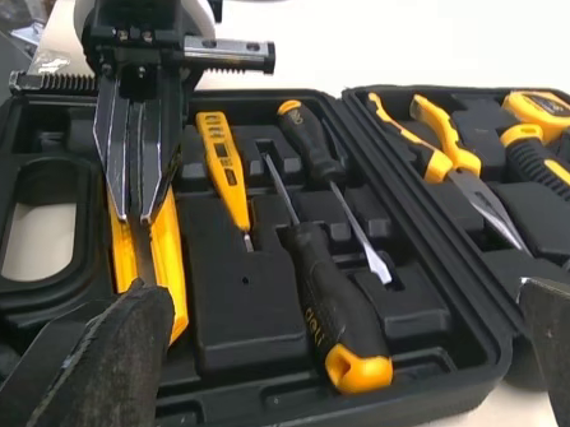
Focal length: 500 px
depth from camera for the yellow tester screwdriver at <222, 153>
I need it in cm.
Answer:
The depth is 27.8 centimeters.
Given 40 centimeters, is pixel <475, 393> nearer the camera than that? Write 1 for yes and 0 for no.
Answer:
1
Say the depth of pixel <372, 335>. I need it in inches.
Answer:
The camera is 7.0 inches from pixel <372, 335>.
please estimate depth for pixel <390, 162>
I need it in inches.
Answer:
Around 10.8 inches.
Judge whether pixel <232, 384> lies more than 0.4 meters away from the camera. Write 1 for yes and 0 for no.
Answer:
0
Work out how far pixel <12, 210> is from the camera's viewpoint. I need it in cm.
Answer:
Around 21.8 centimeters.
